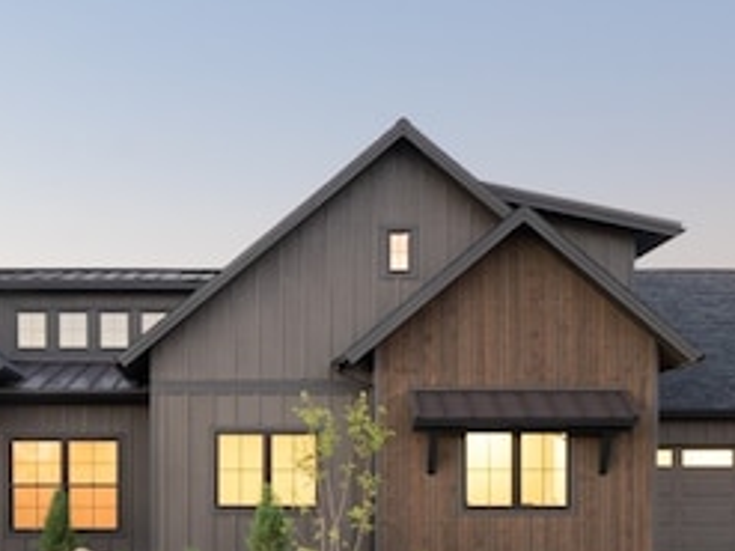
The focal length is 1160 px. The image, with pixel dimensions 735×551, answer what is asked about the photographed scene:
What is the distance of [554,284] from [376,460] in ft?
14.2

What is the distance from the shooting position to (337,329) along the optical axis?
20784 mm

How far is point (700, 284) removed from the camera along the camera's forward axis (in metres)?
30.4

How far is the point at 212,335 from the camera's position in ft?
66.9

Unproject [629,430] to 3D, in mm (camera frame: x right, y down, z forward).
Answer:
(4393, 2676, 20676)

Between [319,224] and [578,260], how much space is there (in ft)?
14.6

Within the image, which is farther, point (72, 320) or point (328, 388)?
point (72, 320)

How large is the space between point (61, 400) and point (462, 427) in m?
7.51

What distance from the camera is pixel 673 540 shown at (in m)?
25.4

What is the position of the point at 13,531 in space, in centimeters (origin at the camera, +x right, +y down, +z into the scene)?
(-670, 488, 2107)

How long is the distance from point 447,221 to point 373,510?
5.34m

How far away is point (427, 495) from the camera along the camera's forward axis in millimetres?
20159

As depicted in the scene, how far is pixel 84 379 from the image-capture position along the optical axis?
2209 cm

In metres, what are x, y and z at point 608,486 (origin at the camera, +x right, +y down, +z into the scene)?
(4.06, 3.66, 20.68)

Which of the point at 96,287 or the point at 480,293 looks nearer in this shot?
the point at 480,293

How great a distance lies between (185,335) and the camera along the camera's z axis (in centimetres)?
2031

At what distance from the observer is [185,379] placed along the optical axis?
66.5 ft

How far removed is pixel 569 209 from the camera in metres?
22.7

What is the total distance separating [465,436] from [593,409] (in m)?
2.15

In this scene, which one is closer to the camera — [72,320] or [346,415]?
[346,415]

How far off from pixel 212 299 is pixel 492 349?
4.94 meters
